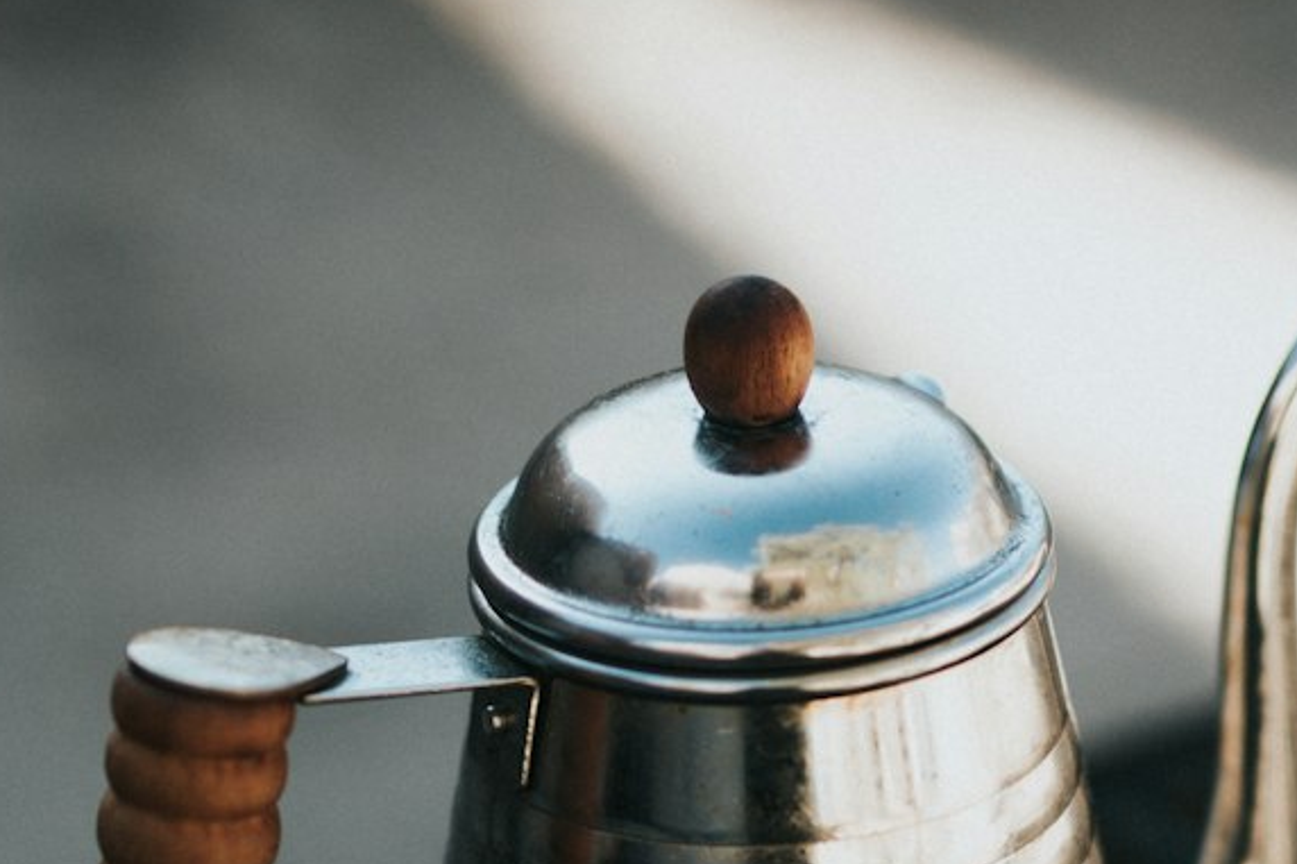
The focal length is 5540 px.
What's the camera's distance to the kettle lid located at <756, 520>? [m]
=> The depth is 0.844 m.
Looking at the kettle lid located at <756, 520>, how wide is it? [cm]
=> Around 8.7 cm across.
